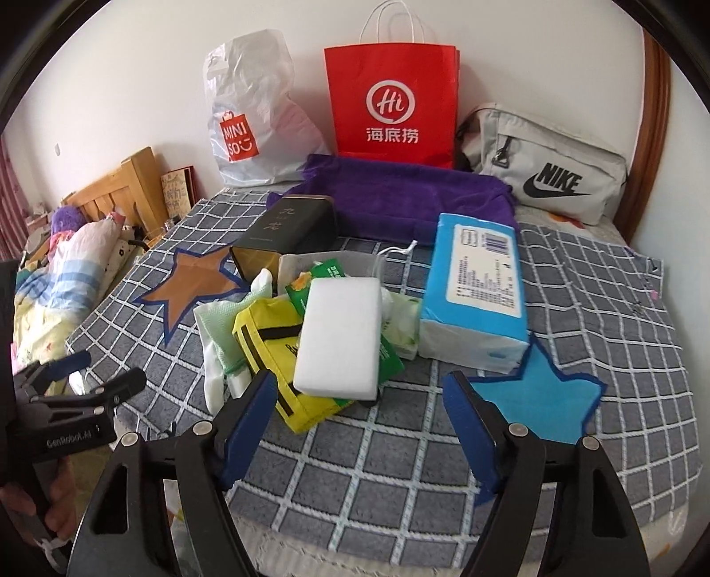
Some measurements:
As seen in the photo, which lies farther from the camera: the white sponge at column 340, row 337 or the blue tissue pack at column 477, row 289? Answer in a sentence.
In terms of distance to the camera, between the white sponge at column 340, row 337 and the blue tissue pack at column 477, row 289 the larger belongs to the blue tissue pack.
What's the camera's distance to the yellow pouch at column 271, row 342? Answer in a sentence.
The yellow pouch at column 271, row 342 appears at a camera distance of 19.9 centimetres.
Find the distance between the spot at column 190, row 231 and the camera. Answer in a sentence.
The spot at column 190, row 231 appears at a camera distance of 42.4 centimetres.
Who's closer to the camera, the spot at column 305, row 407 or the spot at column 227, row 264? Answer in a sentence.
Of the spot at column 305, row 407 and the spot at column 227, row 264, the camera is closer to the spot at column 305, row 407.
